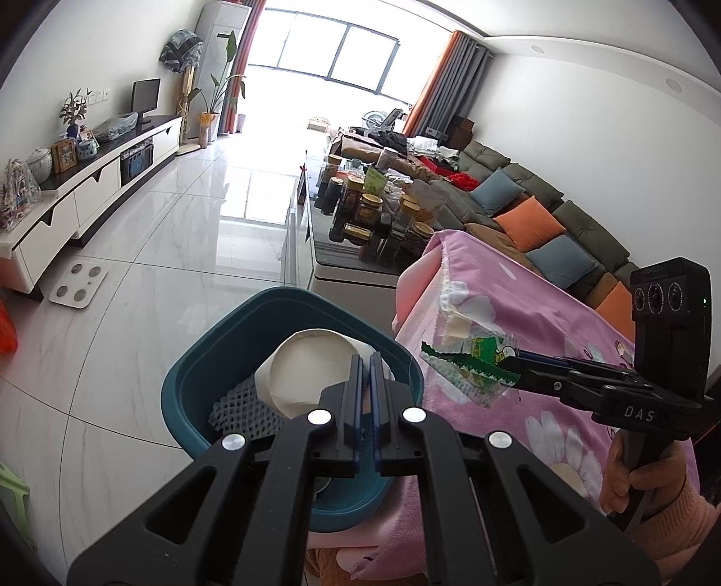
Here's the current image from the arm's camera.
Q1. Give an estimate of the distance between point column 198, row 172 and point column 326, row 308.
(a) 5.87 meters (b) 3.61 meters (c) 9.56 meters (d) 2.21 meters
A1. d

Q2. Give an estimate of the distance between point column 563, row 280 and point column 210, row 165.
(a) 8.12 meters (b) 2.79 meters (c) 4.76 meters
A2. b

Q3. Give an estimate of the distance between point column 464, row 196 and point column 262, row 82.
(a) 2.49 meters (b) 3.60 meters
A3. b

Q4. What's the range from the camera to point column 262, row 82?
(a) 3.18 meters (b) 1.10 meters (c) 1.57 meters (d) 2.23 meters
A4. a

Q5. For this image, determine the depth of point column 198, row 172.
(a) 1.17 meters (b) 1.79 meters
A5. b

Q6. So how far away from us is point column 464, row 196 in this picture?
(a) 1.26 meters (b) 2.07 meters (c) 3.40 meters (d) 0.77 meters
A6. b

